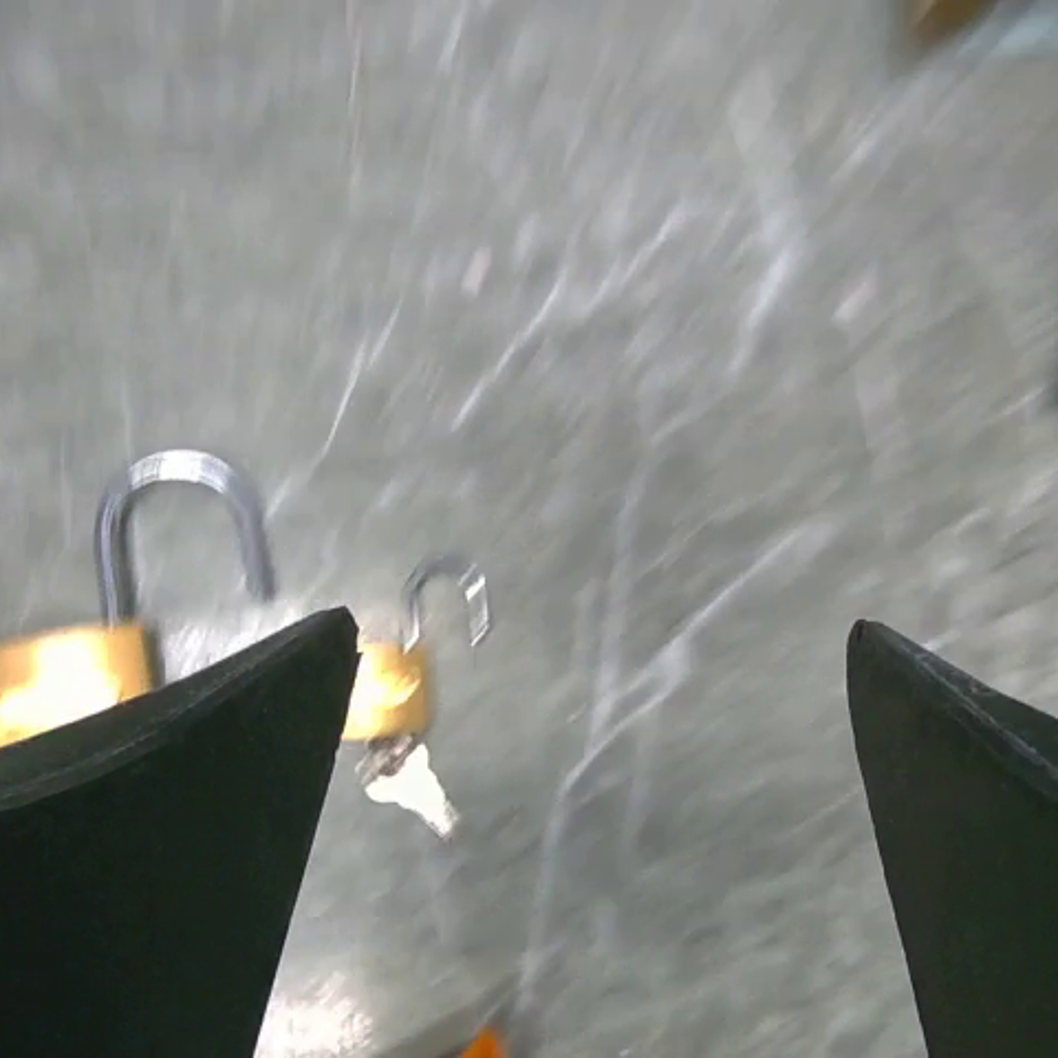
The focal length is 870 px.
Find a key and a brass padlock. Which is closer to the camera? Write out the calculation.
Key: pixel (413, 787), depth ≈ 32.4 cm
Brass padlock: pixel (7, 693), depth ≈ 29.0 cm
Comparison: 29.0 < 32.4
Answer: brass padlock
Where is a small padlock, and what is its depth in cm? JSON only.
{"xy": [389, 715], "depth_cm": 32.4}
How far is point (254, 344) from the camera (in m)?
0.344
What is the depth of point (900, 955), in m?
0.352
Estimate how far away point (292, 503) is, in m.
0.335
